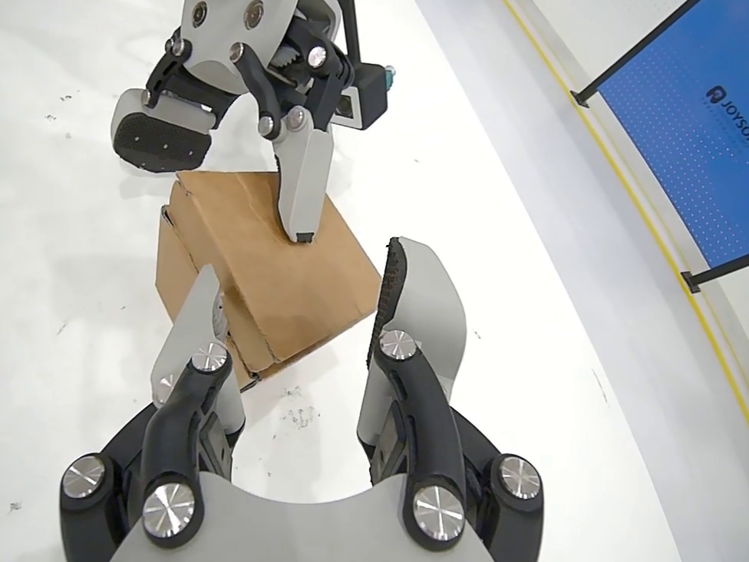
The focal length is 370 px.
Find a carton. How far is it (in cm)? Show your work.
Position in the image: (313, 294)
Edges: (194, 171), (311, 351)
Apparent span = √((311 - 194)² + (351 - 171)²) = 215 px
Real span ≈ 8.7 cm
Depth = focal length × real span / apparent span = 370 × 8.7 / 215 = 15.0 cm
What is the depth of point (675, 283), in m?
1.905
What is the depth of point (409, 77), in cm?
43.7
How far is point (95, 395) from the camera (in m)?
0.185
